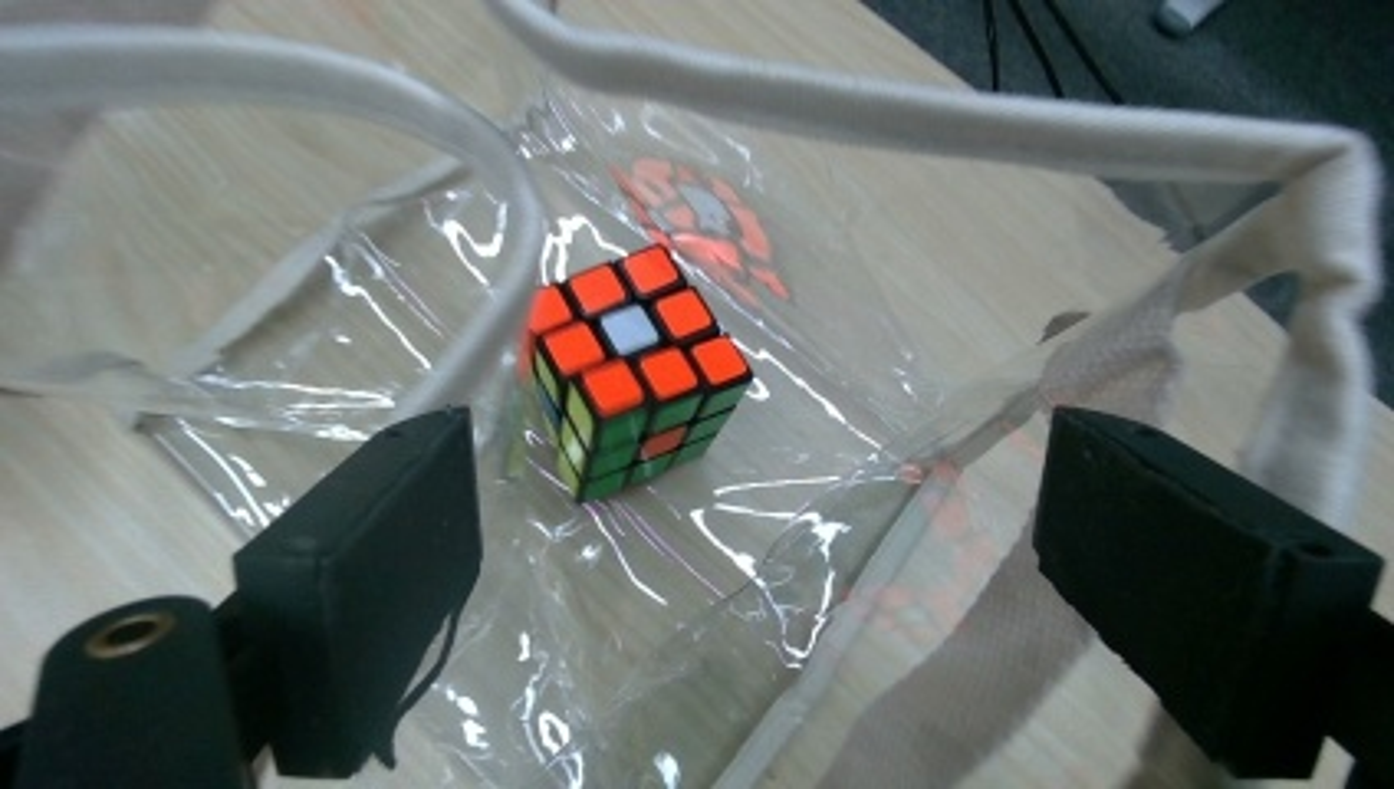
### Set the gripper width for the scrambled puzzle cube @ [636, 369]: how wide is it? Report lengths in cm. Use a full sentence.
The real-world width of the scrambled puzzle cube @ [636, 369] is close to 6.6 cm.

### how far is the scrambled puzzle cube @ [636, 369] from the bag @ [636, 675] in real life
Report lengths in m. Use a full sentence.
distance from the bag @ [636, 675] to the scrambled puzzle cube @ [636, 369] is roughly 0.107 m

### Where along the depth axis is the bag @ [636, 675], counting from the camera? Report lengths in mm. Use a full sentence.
The bag @ [636, 675] lies at roughly 246 mm from the camera.

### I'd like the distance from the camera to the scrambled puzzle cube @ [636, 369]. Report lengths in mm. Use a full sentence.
The estimated depth of the scrambled puzzle cube @ [636, 369] from the camera is 227 mm.

